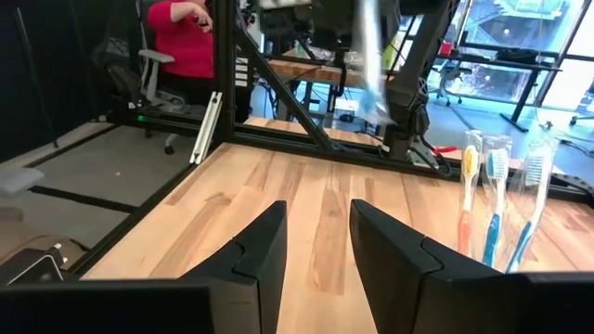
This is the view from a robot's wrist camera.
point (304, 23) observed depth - 0.31 m.
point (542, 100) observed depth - 3.97 m.
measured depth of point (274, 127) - 0.74 m.
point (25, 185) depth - 0.65 m.
